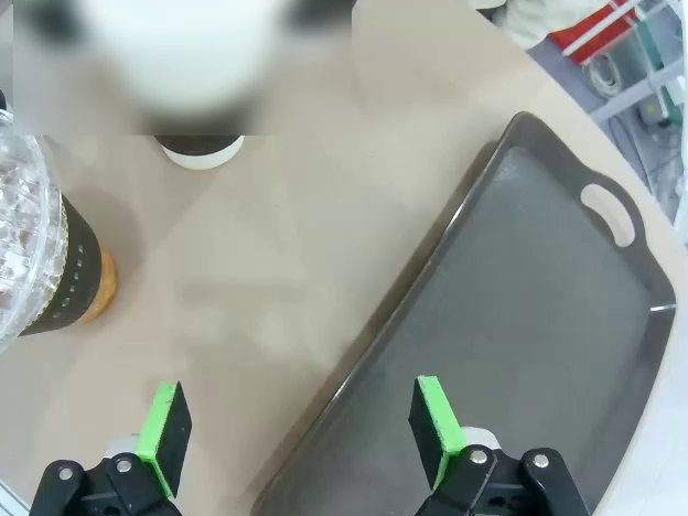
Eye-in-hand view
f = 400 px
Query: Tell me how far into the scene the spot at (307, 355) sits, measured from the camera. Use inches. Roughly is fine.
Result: 10 in
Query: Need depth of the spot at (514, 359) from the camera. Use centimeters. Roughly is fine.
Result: 29 cm
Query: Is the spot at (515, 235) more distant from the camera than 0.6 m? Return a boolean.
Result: False
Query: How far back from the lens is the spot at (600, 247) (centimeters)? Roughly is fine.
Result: 34 cm
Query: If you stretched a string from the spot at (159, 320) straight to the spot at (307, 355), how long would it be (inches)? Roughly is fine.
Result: 4 in
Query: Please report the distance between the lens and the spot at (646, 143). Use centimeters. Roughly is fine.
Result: 178 cm
